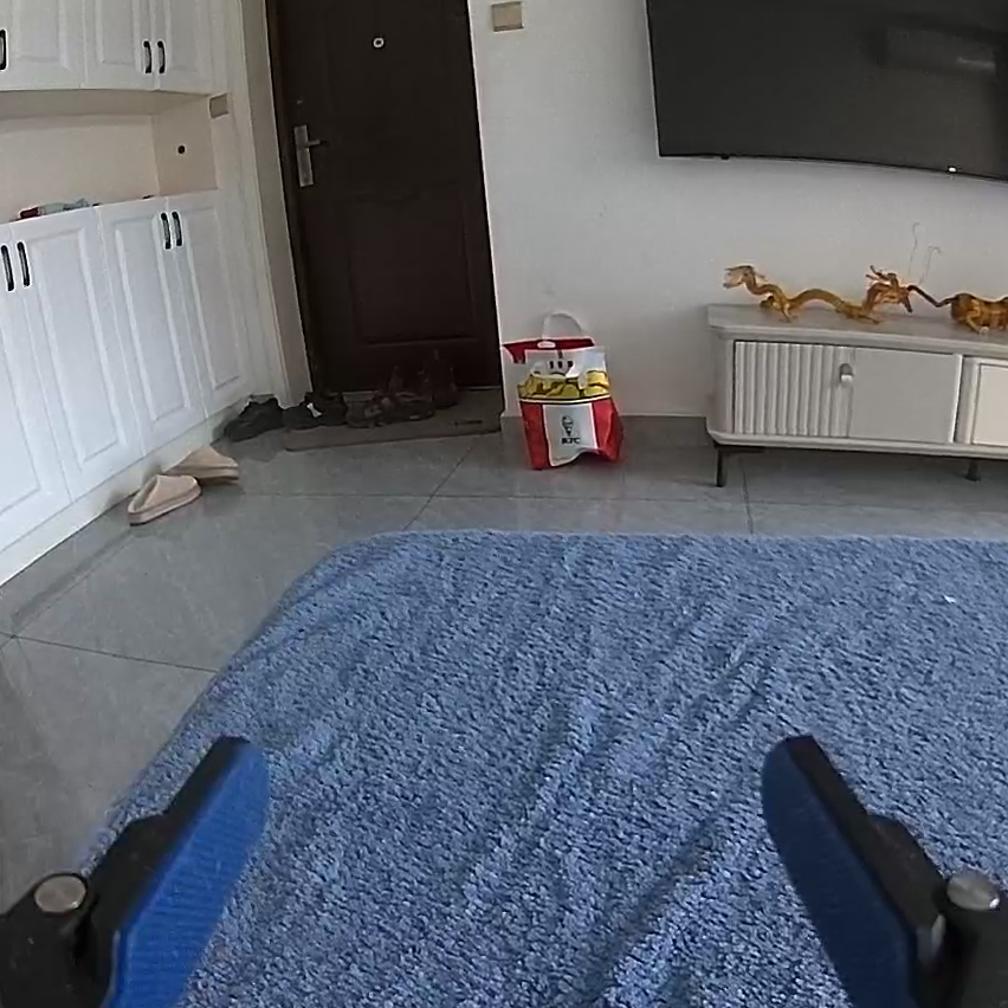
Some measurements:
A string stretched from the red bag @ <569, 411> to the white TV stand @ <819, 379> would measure sixty-four centimetres.
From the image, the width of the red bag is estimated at twenty-four centimetres.
